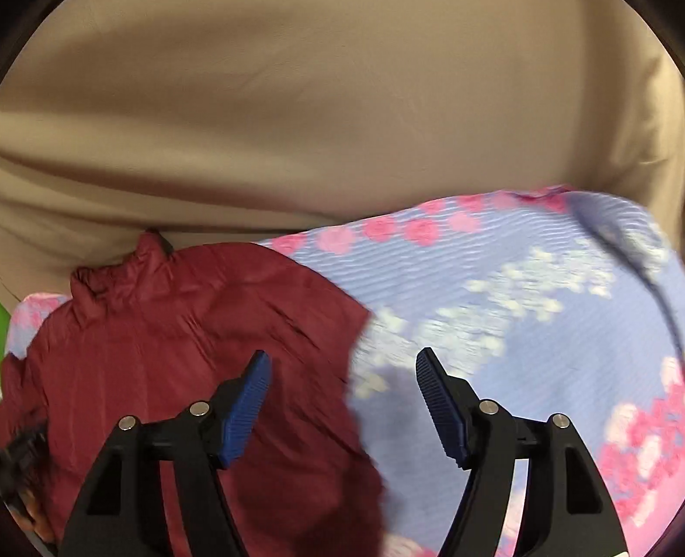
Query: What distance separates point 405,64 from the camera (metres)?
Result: About 0.148 m
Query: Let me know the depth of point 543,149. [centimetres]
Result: About 20.7 cm
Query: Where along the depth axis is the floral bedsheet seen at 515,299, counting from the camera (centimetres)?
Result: About 16.0 cm
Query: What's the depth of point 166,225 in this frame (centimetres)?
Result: About 21.6 cm
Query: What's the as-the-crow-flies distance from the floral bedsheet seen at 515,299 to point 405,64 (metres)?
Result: About 0.190 m
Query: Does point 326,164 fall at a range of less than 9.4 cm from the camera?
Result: No
